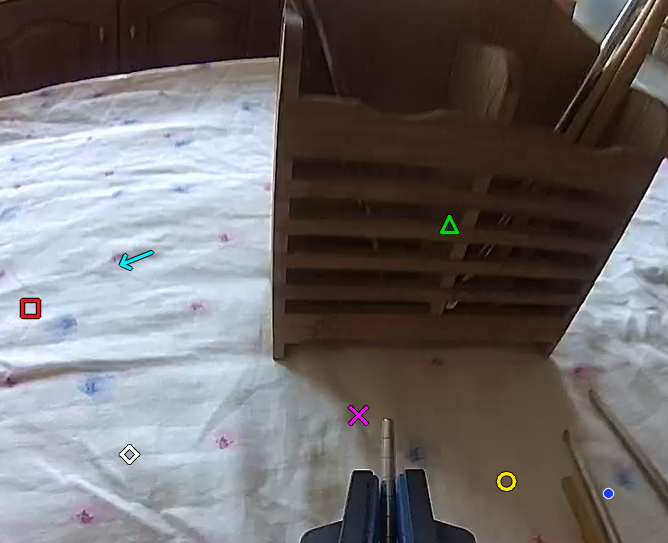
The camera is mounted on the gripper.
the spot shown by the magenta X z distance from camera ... 204 mm
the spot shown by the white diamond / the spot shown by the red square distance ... 104 mm
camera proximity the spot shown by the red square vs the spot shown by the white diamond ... The spot shown by the white diamond
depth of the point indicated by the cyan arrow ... 258 mm
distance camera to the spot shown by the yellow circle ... 187 mm
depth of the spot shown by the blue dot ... 184 mm
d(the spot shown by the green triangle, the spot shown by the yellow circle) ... 104 mm
